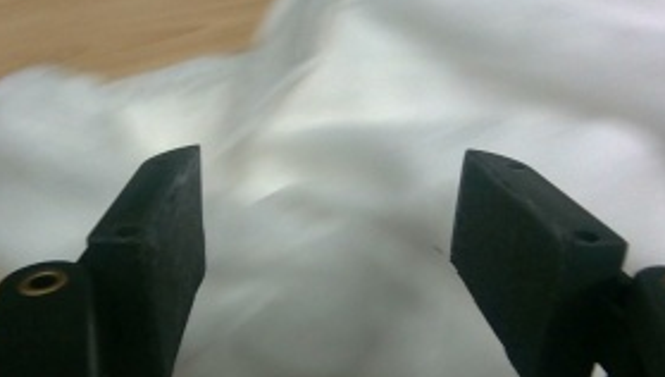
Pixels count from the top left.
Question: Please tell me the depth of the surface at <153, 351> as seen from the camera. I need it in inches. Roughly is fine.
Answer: Roughly 3 in

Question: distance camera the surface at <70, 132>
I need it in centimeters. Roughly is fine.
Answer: Roughly 24 cm

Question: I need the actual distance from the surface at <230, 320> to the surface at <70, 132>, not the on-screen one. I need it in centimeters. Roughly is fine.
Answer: Roughly 13 cm

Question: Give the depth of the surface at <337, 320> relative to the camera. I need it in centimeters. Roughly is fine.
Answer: Roughly 20 cm

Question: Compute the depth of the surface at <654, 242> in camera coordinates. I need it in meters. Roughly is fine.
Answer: Roughly 0.24 m

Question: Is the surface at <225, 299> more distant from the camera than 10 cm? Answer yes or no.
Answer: Yes

